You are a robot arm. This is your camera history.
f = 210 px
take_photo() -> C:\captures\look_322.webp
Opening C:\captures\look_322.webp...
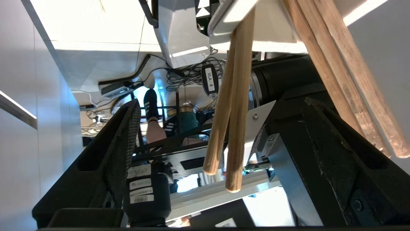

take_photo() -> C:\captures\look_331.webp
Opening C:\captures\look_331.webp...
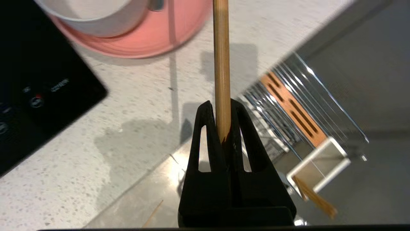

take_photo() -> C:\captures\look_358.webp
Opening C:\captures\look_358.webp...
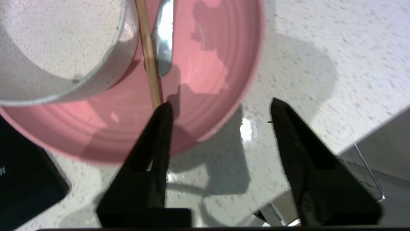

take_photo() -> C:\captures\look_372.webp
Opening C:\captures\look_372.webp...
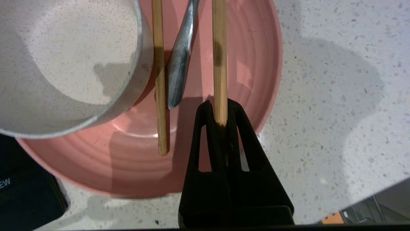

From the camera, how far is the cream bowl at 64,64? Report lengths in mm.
169 millimeters
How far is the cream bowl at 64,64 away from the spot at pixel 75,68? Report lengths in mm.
9 millimeters
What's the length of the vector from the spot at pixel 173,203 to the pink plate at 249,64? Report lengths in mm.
133 millimeters
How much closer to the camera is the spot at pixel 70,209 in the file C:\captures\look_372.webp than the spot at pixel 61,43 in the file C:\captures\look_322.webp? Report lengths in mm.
722 millimeters
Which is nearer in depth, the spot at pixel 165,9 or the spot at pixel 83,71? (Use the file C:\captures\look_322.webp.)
the spot at pixel 165,9
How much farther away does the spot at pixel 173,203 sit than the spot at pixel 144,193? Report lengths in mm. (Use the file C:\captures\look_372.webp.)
37 millimeters
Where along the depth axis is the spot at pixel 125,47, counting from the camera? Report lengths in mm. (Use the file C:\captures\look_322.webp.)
1010 millimeters
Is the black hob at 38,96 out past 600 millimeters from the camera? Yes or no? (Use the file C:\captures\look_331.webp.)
no
